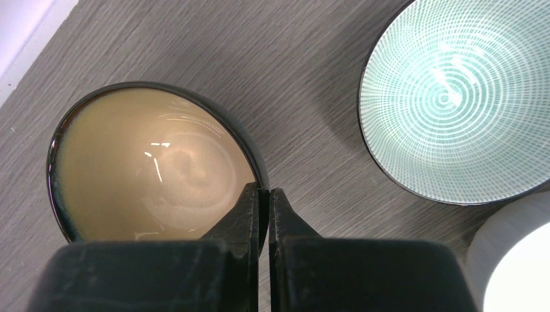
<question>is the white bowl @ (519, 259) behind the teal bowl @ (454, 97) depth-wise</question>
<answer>No.</answer>
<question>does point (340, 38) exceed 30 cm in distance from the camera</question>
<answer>No.</answer>
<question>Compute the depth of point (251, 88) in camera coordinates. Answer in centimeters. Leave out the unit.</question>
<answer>21.0</answer>
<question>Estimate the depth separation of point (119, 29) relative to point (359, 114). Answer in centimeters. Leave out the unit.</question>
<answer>7.4</answer>
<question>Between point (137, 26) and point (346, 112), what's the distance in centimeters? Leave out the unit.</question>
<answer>17.1</answer>
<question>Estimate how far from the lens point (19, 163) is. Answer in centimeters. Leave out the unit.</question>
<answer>26.3</answer>
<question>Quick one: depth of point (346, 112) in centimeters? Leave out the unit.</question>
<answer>20.2</answer>
